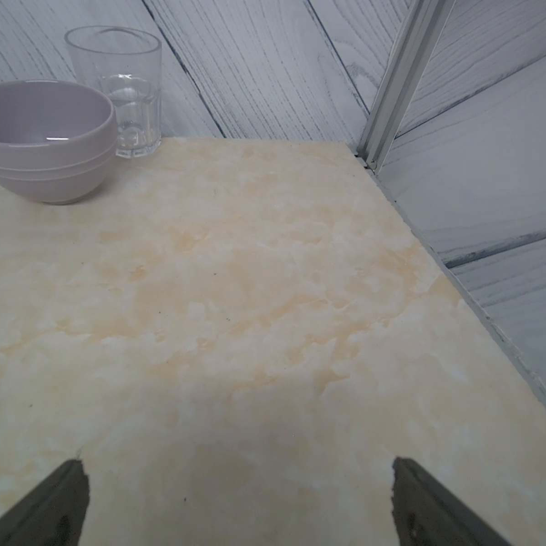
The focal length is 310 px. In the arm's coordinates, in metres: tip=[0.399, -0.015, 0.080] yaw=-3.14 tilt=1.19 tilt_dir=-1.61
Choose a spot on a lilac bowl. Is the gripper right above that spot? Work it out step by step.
Lilac bowl: at (33, 131)
Where the gripper would land: (227, 499)
Error right in the image: about -0.211 m
Error up in the image: about 0.283 m
Image right, in the arm's axes = (cos(yaw), sin(yaw)) = (cos(-3.14), sin(-3.14)) = (-1.000, -0.002)
Image up, in the arm's axes = (-sin(yaw), cos(yaw)) = (0.002, -1.000)
Move = error right * image right + error up * image up = -0.211 * (-1.000, -0.002) + 0.283 * (0.002, -1.000) = (0.212, -0.283) m
Target = tip + move = (0.399, -0.015) + (0.212, -0.283) = (0.611, -0.298) m
Distance to move = sqrt(0.212^2 + (-0.283)^2) = 0.354 m
Lined up (within 0.02 m)? 0.354 >= 0.02, so no
